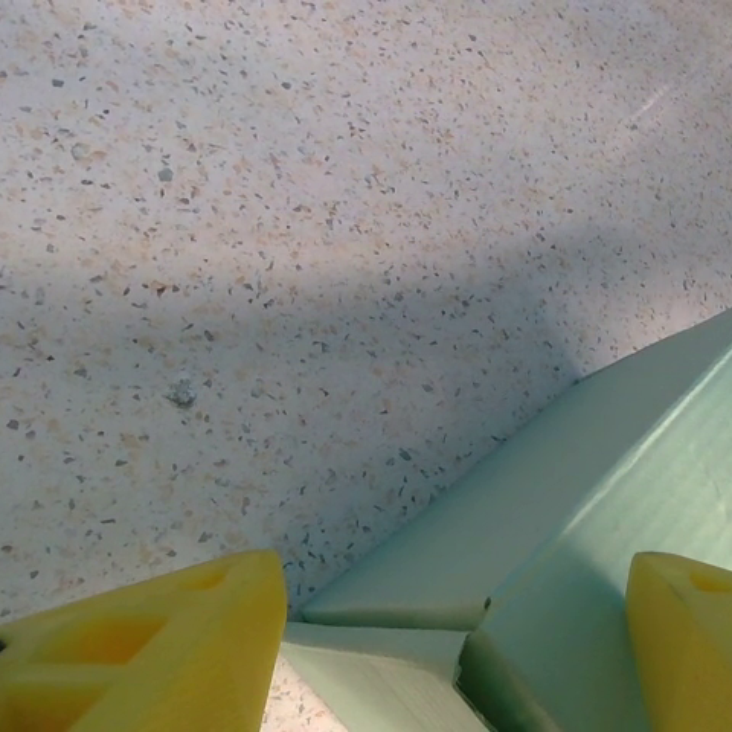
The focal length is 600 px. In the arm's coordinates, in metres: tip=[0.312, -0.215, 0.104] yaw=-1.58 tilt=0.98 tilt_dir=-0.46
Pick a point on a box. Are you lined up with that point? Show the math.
Box: pixel (690, 458)
Where the gripper would land if lowered vertically: (453, 583)
Error right in the image ≈ 0.048 m
Error up in the image ≈ 0.022 m
Image right, in the arm's axes = (cos(yaw), sin(yaw)) = (cos(-1.58), sin(-1.58)) = (-0.009, -1.000)
Image up, in the arm's axes = (-sin(yaw), cos(yaw)) = (1.000, -0.009)
Move = error right × image right + error up × image up = 0.048 × (-0.009, -1.000) + 0.022 × (1.000, -0.009) = (0.022, -0.048) m
Goal = tip + move = (0.312, -0.215) + (0.022, -0.048) = (0.334, -0.263) m
Length of the move = √(0.022² + (-0.048)²) = 0.053 m
Lined up (within 0.02 m)? 0.053 ≥ 0.02, so no
